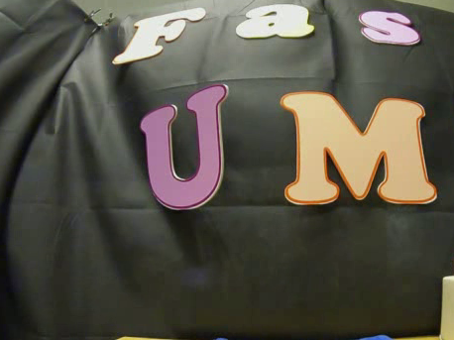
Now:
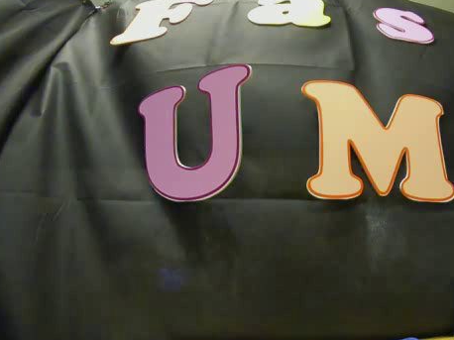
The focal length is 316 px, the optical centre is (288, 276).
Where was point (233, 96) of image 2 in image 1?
[214, 114]
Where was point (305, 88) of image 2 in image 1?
[284, 101]
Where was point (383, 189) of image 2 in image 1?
[359, 193]
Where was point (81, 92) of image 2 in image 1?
[90, 110]
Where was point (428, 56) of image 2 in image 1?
[413, 58]
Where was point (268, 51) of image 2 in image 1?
[253, 65]
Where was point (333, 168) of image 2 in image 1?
[310, 175]
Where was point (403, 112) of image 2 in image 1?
[382, 117]
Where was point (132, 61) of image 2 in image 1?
[132, 80]
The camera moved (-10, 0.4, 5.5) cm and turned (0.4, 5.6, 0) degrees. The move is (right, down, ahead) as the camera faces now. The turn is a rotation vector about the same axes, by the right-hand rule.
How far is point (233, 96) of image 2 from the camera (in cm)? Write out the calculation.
Same point in image 1: (214, 114)
Lens distortion: too large to triangulate
Estimated depth ≈ 47.3 cm
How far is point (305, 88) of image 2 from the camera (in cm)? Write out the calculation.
Same point in image 1: (284, 101)
Lens distortion: too large to triangulate
Estimated depth ≈ 57.5 cm
